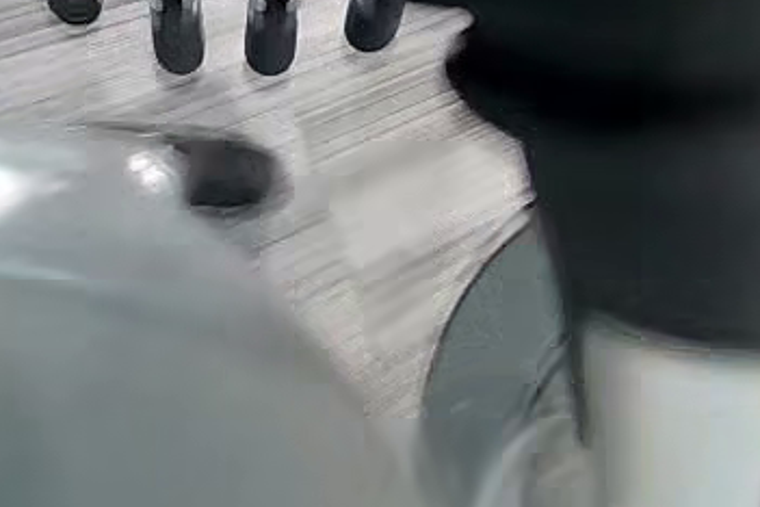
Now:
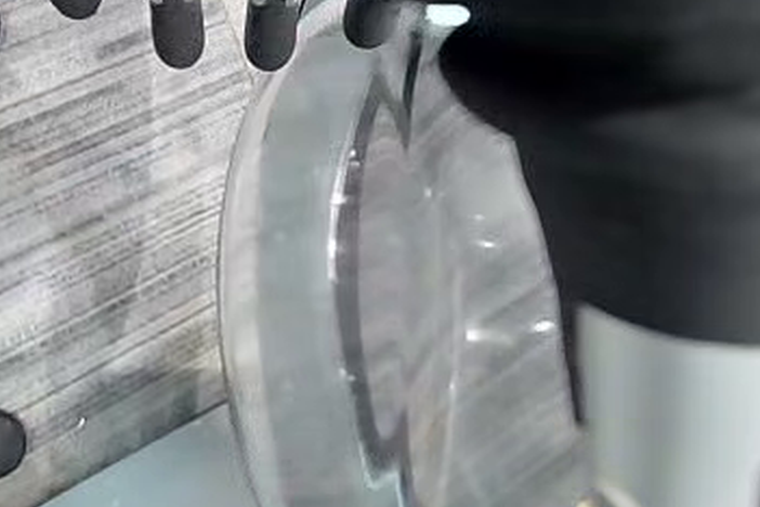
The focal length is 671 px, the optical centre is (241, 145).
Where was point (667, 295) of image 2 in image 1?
on the gripper
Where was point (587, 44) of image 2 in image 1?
on the gripper
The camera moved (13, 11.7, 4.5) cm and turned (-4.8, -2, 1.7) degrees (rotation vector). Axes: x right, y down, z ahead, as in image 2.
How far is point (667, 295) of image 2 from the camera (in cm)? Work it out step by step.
Same point in image 1: it moves with the camera, so can't triangulate
Estimated depth ~ 6.1 cm
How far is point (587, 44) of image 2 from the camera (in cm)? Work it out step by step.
Same point in image 1: it moves with the camera, so can't triangulate
Estimated depth ~ 5.5 cm
